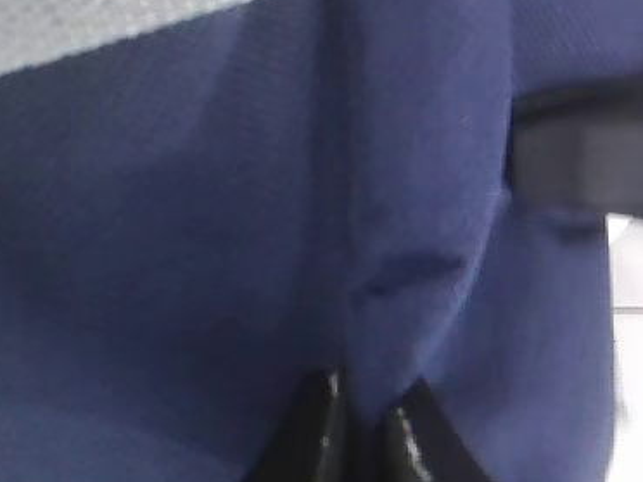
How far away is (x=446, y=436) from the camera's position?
9.8 cm

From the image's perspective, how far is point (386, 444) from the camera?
0.321ft

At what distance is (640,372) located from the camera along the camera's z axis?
1.033 m

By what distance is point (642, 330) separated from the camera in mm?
1009
